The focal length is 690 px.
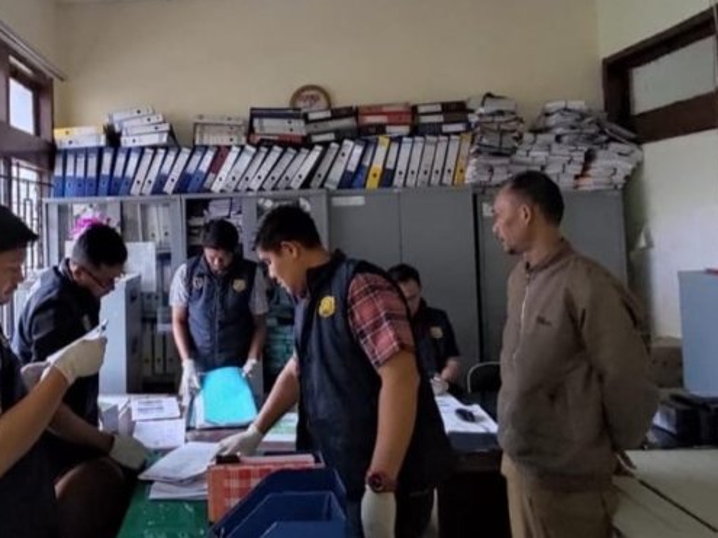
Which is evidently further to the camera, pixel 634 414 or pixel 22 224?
pixel 634 414

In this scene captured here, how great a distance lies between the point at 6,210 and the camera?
4.32 feet

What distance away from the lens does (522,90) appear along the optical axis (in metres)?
4.47

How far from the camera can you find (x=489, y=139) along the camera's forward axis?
159 inches

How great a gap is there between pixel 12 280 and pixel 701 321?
2430 millimetres

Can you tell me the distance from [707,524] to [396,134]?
2.92 meters

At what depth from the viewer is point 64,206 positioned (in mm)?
3930

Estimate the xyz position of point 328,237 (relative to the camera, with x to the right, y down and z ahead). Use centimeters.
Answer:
(-18, -18, 400)

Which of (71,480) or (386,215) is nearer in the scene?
(71,480)

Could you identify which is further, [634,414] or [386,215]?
[386,215]

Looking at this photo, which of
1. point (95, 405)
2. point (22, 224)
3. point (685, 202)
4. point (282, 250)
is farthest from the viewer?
point (685, 202)

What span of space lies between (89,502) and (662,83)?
3.79m

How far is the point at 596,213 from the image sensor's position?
4.18m

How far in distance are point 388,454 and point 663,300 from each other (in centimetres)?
312

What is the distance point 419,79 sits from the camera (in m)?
4.43

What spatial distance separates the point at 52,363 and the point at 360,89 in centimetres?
336

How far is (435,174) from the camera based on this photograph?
408cm

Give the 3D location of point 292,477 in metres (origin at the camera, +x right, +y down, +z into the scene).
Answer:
(-0.13, 0.39, 1.29)

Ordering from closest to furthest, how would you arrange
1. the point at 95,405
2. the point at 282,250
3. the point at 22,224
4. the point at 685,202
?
the point at 22,224 → the point at 282,250 → the point at 95,405 → the point at 685,202

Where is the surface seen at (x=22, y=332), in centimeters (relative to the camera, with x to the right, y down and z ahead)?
(-99, 19, 196)

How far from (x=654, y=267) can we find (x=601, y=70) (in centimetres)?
128

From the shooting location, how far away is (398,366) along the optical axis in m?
1.54

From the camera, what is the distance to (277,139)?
406 cm
